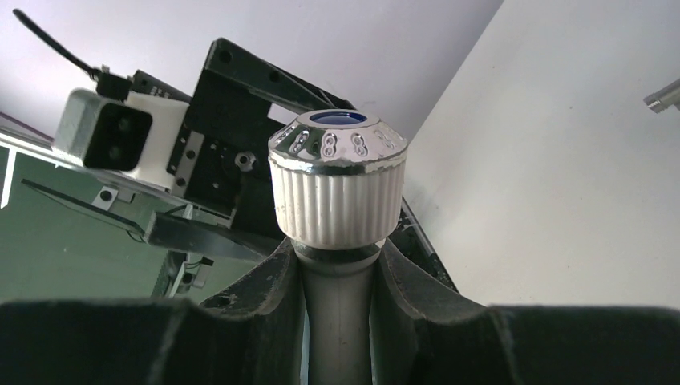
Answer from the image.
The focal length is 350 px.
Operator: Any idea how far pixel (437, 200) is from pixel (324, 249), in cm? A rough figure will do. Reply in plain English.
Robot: The distance from pixel (437, 200) to pixel (324, 249) is 58cm.
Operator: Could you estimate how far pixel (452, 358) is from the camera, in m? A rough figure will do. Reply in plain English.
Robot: In this image, the depth of pixel (452, 358) is roughly 0.04m.
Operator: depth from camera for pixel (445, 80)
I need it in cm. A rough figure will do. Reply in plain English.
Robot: The depth of pixel (445, 80) is 81cm.
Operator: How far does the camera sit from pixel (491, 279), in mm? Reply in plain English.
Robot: Pixel (491, 279) is at a depth of 462mm.
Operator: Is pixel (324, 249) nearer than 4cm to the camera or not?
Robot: No
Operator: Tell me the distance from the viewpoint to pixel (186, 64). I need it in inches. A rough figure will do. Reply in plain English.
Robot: Pixel (186, 64) lies at roughly 29in from the camera.
